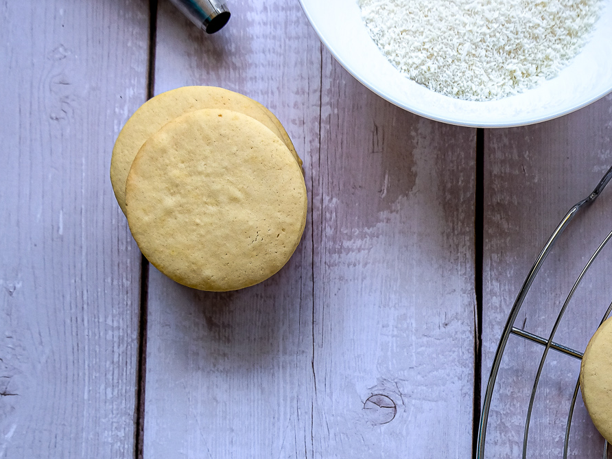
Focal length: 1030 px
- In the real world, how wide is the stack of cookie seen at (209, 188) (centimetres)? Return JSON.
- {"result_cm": 6.3}
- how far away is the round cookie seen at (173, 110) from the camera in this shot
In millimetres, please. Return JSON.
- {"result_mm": 371}
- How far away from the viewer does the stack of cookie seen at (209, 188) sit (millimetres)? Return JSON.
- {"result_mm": 354}
